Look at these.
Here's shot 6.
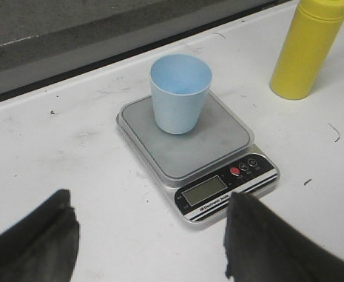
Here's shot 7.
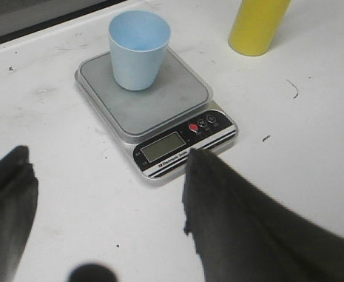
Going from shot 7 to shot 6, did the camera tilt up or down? Up.
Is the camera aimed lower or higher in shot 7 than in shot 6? Lower.
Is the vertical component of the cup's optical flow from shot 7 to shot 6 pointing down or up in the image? Down.
